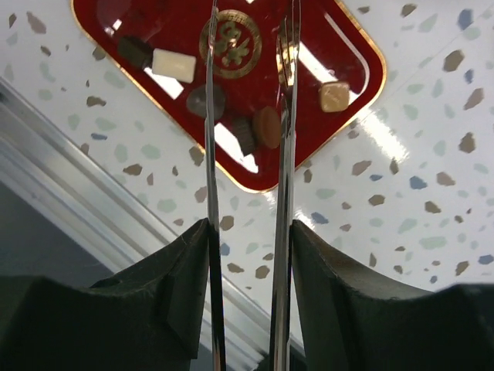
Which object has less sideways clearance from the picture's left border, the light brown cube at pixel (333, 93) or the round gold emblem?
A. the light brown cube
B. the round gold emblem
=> B. the round gold emblem
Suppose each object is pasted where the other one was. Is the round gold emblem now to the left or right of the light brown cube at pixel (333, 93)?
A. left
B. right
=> B. right
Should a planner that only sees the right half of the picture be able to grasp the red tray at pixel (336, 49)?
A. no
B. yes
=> B. yes
